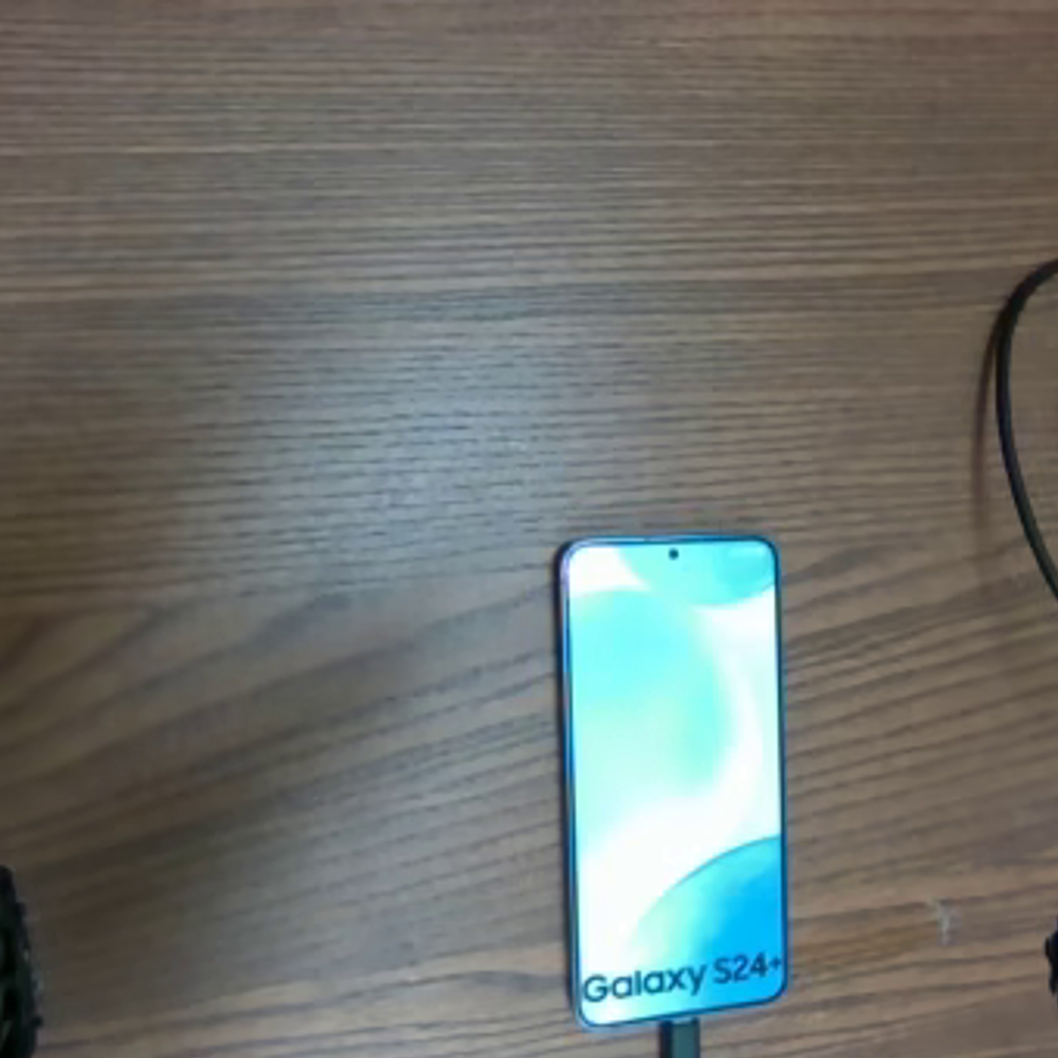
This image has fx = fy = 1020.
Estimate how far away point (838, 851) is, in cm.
35.5
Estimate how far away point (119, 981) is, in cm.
29.7
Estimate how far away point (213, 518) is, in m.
0.302
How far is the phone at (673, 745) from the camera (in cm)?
33.5
